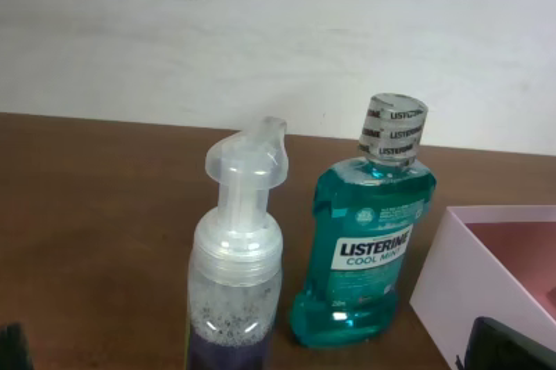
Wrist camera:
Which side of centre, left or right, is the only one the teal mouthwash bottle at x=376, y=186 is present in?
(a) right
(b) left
a
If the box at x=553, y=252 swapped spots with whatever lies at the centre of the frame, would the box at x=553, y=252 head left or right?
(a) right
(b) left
b
